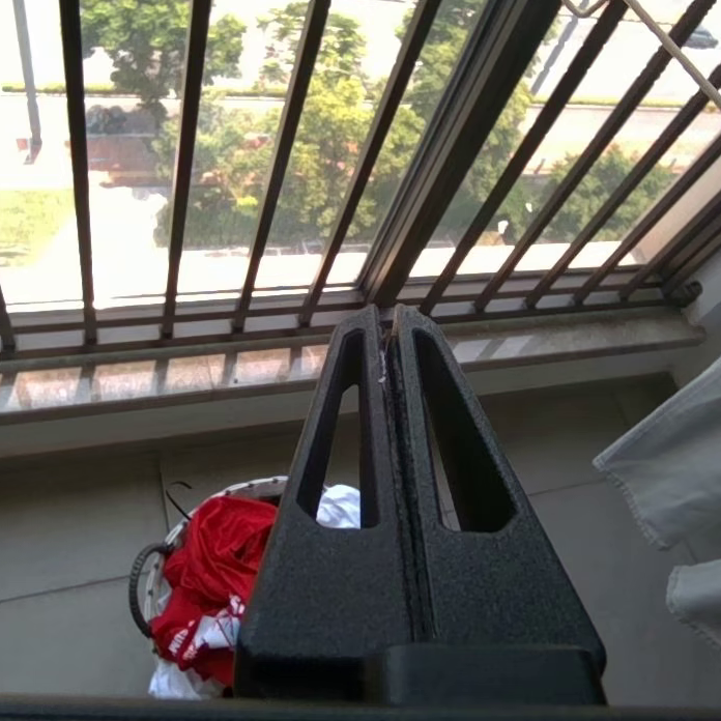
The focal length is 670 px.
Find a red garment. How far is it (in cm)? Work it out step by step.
Pixel: (211, 569)
Opposite edges: (186, 668), (231, 496)
Size in pixels = sqrt((231 - 186)^2 + (668 - 496)^2) = 178 px
Real size ≈ 26.0 cm
Distance from the camera = focal length * real size / size in pixels = 670 * 26.0 / 178 = 97.9 cm
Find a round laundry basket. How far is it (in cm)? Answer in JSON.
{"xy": [155, 584], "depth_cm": 99.9}
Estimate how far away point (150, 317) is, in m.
1.221
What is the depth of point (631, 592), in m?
1.547
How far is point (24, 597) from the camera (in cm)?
128.1
